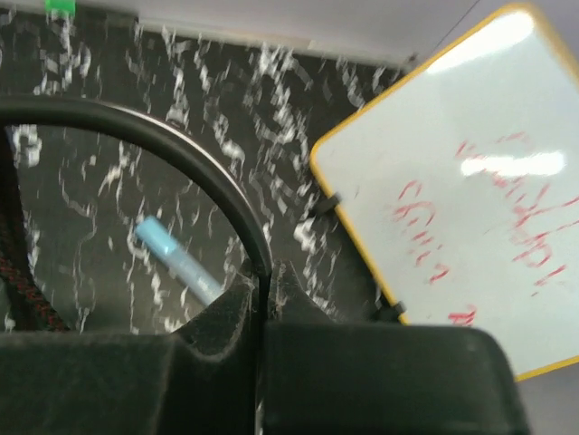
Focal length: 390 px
pixel (113, 198) camera range (millimetres): 418
estimated depth of pixel (545, 388) (millimetres): 501
range to pixel (85, 240) (millimetres): 394
camera range to pixel (425, 218) (millimetres): 448
pixel (254, 235) depth estimate (millimetres): 127
3D distance between pixel (267, 235) and pixel (113, 198) (millimetres): 175
pixel (414, 170) camera distance (millimetres): 449
pixel (267, 235) depth from viewpoint (millimetres): 470
